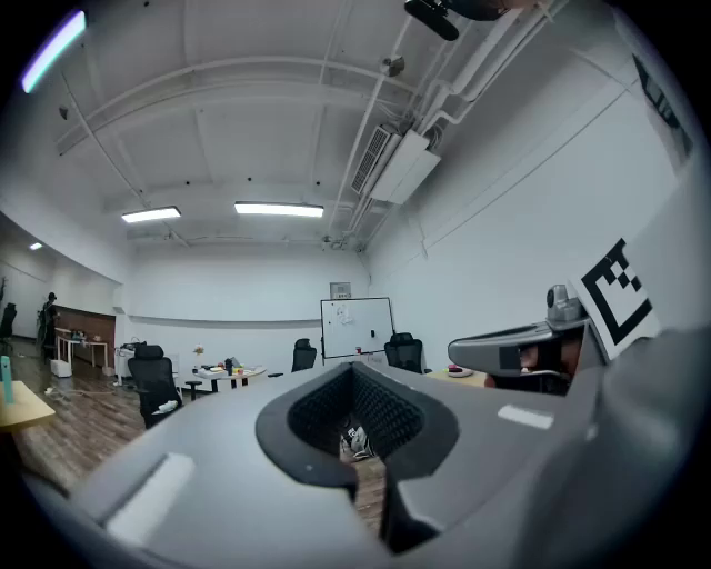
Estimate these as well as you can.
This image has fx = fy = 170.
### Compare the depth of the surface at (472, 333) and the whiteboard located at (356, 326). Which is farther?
whiteboard located at (356, 326)

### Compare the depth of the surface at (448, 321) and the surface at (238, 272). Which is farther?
surface at (238, 272)

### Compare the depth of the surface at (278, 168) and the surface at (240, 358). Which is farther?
surface at (240, 358)

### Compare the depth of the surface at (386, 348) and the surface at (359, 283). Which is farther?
surface at (359, 283)

